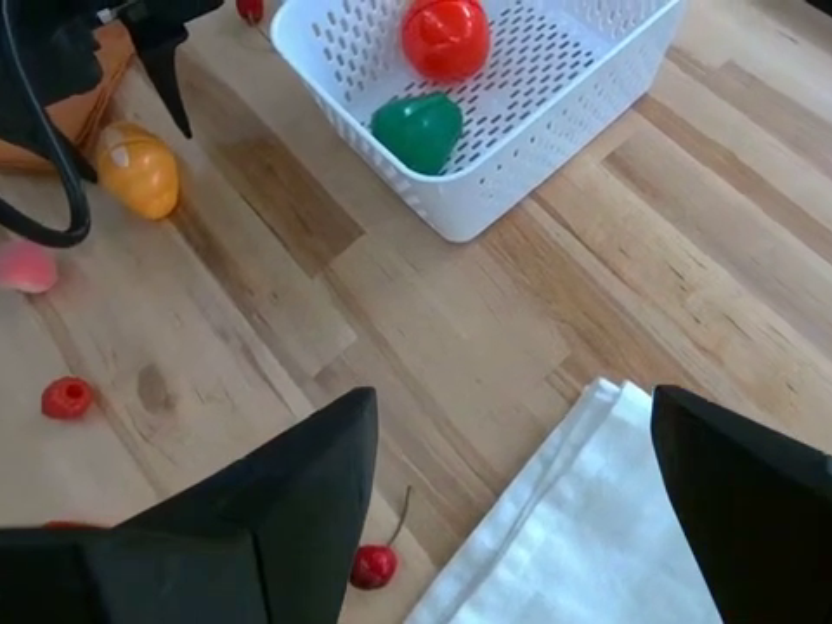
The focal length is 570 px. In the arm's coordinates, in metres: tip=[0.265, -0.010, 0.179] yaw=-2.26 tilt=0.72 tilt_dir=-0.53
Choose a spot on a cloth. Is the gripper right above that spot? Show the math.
Cloth: at (578, 519)
Where the gripper would land: (540, 477)
Offset right in the picture ≈ 0.017 m
Offset up in the picture ≈ -0.020 m
Picture right, in the arm's axes = (cos(yaw), sin(yaw)) = (cos(-2.26), sin(-2.26)) = (-0.636, -0.772)
Picture up, in the arm's axes = (-sin(yaw), cos(yaw)) = (0.772, -0.636)
Move = offset right * picture right + offset up * picture up = 0.017 * (-0.636, -0.772) + (-0.020) * (0.772, -0.636) = (-0.026, 0.000) m
Target = tip + move = (0.265, -0.010) + (-0.026, 0.000) = (0.239, -0.010) m
Length of the move = sqrt((-0.026)^2 + 0.000^2) = 0.026 m
Lined up (within 0.02 m)? 0.026 >= 0.02, so no
